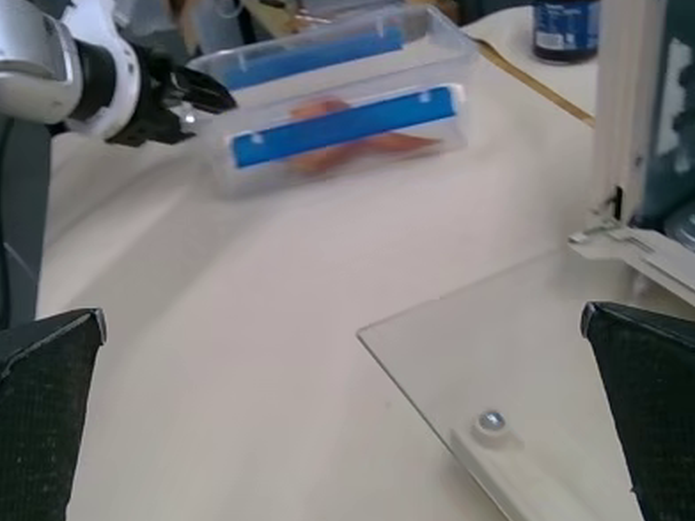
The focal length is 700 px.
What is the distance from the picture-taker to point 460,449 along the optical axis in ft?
0.892

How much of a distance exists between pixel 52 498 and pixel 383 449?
23.3 cm

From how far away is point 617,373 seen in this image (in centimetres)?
9.5

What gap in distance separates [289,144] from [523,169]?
15.7 cm

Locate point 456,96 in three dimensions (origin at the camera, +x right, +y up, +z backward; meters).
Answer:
(0.072, 0.110, -0.475)

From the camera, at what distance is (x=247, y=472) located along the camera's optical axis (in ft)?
0.989

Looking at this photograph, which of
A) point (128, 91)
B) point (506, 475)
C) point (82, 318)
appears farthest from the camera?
point (128, 91)

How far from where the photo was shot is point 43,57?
1.252 ft

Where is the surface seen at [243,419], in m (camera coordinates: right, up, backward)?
(-0.049, -0.075, -0.328)

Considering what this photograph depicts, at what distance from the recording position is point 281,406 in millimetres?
331

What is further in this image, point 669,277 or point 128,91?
point 128,91

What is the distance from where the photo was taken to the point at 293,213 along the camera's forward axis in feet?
1.551

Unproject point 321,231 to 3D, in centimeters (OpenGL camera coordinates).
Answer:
(-1.7, 1.9, -45.0)

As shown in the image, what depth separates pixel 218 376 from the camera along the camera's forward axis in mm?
354

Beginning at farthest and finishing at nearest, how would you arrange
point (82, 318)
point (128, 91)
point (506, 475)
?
point (128, 91) > point (506, 475) > point (82, 318)

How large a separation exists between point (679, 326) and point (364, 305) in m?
0.299

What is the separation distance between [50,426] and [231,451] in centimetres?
24.5

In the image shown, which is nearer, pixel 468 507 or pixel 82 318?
pixel 82 318

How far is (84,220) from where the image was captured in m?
0.498

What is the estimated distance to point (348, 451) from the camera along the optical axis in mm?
303

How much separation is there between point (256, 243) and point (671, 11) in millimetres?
264

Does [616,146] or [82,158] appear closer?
[616,146]

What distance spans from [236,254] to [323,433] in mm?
164
